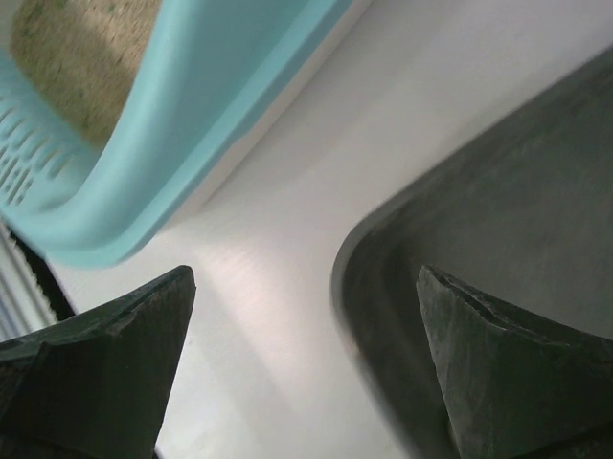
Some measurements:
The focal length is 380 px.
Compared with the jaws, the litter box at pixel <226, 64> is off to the left.
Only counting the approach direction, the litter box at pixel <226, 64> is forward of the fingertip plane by 111 mm.
